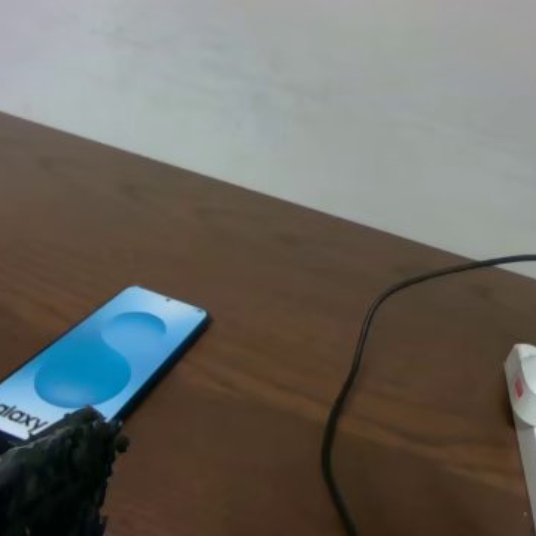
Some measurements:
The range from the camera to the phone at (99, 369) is 0.308 m.
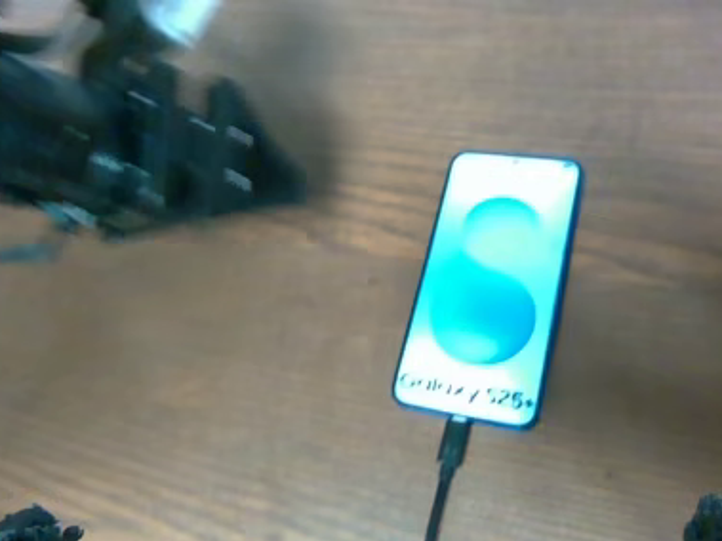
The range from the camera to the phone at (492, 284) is 0.334 m.
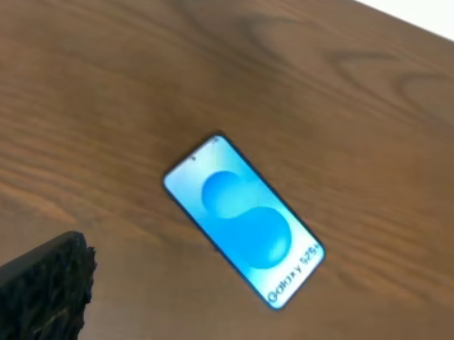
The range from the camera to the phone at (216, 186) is 0.382 m.
